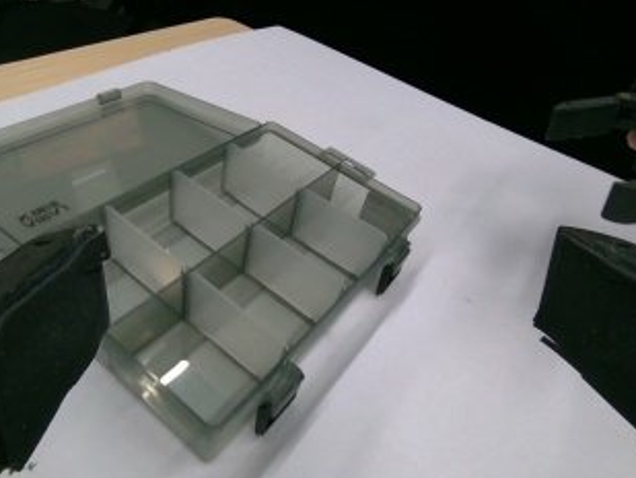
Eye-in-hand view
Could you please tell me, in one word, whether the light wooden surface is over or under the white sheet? Under
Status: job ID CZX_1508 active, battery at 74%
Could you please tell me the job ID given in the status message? CZX_1508
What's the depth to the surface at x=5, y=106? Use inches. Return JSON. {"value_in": 13}
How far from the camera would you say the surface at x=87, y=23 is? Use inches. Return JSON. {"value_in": 37}
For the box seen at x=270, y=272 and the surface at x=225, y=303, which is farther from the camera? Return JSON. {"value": "box seen at x=270, y=272"}
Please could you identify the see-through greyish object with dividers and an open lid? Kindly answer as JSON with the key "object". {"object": "compartment storage box"}
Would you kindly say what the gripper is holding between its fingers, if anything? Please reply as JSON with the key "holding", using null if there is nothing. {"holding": null}
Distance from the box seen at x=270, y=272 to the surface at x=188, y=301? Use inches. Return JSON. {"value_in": 2}
